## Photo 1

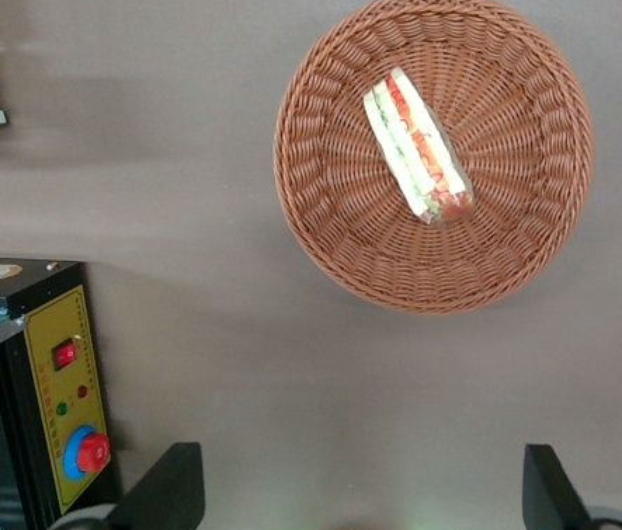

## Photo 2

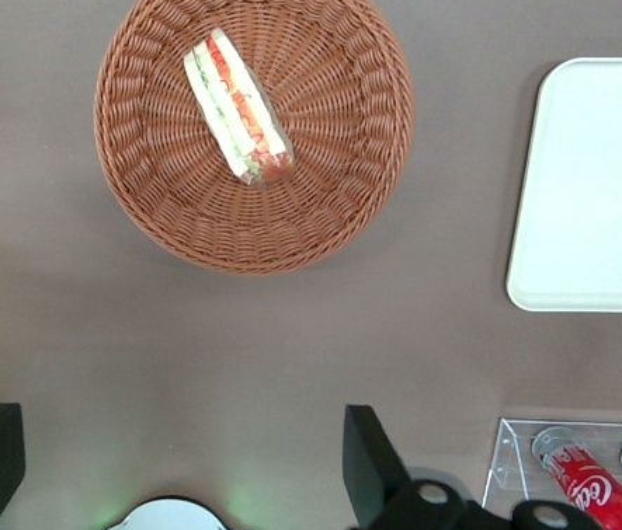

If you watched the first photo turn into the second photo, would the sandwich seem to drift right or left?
left
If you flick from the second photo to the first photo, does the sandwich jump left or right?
right
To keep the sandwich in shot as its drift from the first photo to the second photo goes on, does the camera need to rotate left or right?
left
